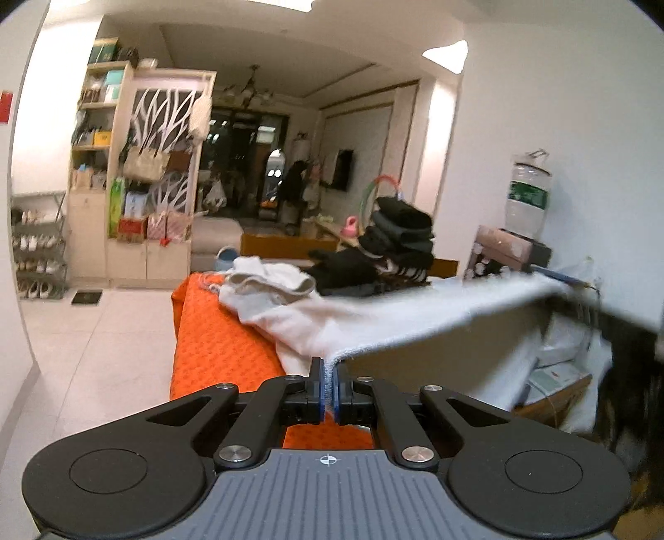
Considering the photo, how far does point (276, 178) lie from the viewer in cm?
568.7

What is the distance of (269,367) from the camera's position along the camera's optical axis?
0.638 meters

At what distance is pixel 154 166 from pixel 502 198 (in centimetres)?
266.3

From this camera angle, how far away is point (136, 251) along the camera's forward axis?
234.4 centimetres

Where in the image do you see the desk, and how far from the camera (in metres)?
(216,345), 0.667 metres

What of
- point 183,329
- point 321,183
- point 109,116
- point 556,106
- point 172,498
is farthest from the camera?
point 321,183

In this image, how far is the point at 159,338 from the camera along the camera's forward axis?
74.74 inches

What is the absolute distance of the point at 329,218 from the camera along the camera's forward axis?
4.775 m

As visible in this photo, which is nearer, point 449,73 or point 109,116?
point 109,116

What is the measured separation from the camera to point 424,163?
3.034 metres

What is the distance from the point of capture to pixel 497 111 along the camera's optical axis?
49.66 inches

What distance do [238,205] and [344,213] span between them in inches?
90.23

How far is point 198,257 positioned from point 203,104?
1506mm

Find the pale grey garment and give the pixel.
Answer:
(374, 320)

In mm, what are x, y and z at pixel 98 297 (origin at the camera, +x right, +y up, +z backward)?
(-1973, -69, -2153)

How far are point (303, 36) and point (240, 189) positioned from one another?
11.777 ft

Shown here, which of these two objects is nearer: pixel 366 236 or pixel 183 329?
pixel 183 329

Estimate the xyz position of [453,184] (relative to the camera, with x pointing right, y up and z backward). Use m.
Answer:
(0.724, 0.606, -1.619)

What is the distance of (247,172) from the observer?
545.5 cm
